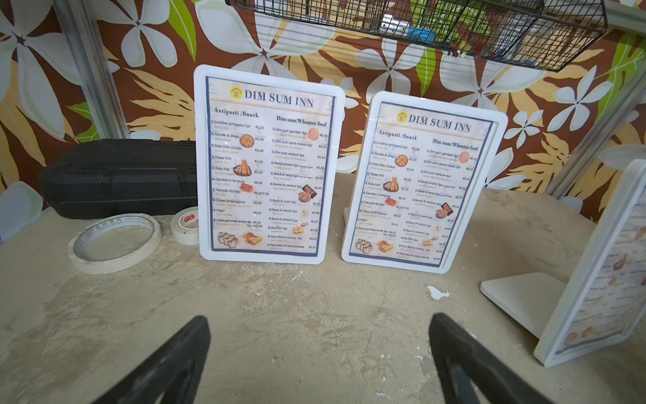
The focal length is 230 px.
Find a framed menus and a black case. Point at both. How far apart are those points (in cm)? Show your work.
Framed menus: pixel (267, 122), depth ≈ 26.2 cm
Black case: pixel (115, 175), depth ≈ 30.9 cm
Offset across the image ≈ 22.7 cm
Depth offset = 30.9 - 26.2 = 4.7 cm
Distance = √(offset across the image² + depth offset²) = √(22.7² + 4.7²) = 23.2 cm
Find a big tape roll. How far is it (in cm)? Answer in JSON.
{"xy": [84, 241], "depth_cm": 28.9}
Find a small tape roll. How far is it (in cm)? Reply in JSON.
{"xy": [185, 222], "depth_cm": 34.0}
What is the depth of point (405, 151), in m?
0.28
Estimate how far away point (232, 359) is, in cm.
21.9
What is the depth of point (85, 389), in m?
0.19
